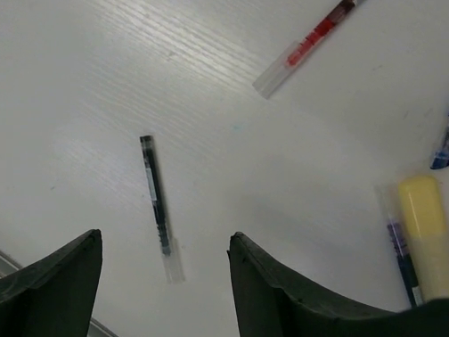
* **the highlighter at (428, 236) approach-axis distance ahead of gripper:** 5.5 centimeters
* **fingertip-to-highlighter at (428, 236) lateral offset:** right by 18.4 centimeters
